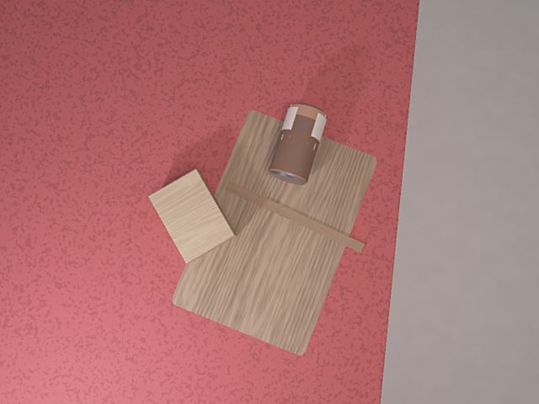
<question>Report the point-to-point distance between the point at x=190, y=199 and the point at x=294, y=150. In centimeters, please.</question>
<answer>18.0</answer>
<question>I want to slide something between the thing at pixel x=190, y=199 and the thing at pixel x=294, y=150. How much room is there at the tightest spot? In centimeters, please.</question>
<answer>9.8</answer>
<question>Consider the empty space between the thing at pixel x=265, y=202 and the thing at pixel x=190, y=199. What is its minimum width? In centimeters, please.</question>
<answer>2.1</answer>
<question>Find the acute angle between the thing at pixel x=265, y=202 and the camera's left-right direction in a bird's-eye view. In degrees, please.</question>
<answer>25</answer>
